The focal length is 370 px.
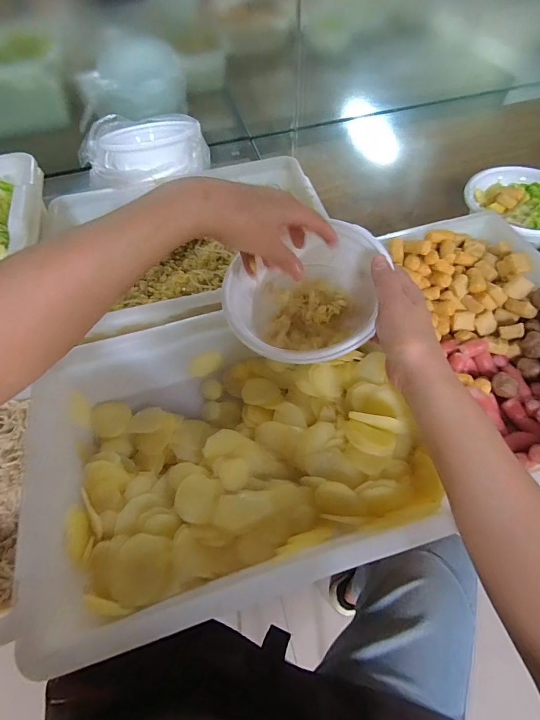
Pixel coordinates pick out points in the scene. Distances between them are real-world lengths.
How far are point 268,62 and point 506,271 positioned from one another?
1.017 metres

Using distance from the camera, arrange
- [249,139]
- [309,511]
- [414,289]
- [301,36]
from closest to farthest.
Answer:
[414,289] → [309,511] → [249,139] → [301,36]

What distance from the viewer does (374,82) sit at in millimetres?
1070

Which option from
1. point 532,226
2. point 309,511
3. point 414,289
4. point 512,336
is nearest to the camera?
point 414,289

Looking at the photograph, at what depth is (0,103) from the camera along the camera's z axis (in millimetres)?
838

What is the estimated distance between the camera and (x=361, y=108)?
1115 millimetres

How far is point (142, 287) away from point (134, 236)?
305mm

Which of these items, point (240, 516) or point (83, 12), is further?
point (83, 12)

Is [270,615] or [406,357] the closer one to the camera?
[406,357]

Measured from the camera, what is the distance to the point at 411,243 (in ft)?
1.546

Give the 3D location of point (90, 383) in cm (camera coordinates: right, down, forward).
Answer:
(-20.8, 2.6, 41.4)

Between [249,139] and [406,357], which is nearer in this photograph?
[406,357]

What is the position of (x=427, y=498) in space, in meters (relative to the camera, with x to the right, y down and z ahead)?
(0.146, 0.128, 0.361)

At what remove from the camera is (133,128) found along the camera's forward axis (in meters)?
0.620

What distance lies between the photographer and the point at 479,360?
0.447 metres

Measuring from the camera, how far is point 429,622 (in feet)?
1.681

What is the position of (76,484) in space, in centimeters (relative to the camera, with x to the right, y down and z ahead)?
(-19.6, 12.5, 36.9)

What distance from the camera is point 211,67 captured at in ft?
2.904

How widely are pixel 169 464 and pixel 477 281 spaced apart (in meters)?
0.430

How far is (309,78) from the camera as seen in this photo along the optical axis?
1074 millimetres

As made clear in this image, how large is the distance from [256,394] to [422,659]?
0.390 metres

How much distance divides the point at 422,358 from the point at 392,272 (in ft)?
0.285

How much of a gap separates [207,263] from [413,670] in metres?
0.577
